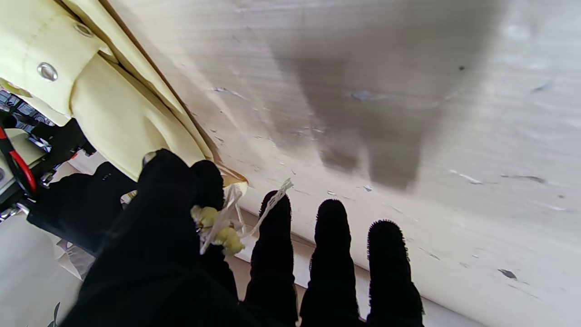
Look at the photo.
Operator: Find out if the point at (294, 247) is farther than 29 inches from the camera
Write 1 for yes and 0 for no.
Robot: 0
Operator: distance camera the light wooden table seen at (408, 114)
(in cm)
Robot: 9.4 centimeters
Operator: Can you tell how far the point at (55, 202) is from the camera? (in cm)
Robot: 20.0 centimeters
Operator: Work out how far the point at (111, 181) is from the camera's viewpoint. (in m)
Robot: 0.214 meters
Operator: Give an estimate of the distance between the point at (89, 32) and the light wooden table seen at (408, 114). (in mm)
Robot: 195 millimeters
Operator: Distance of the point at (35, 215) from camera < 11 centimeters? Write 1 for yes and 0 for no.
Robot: 0
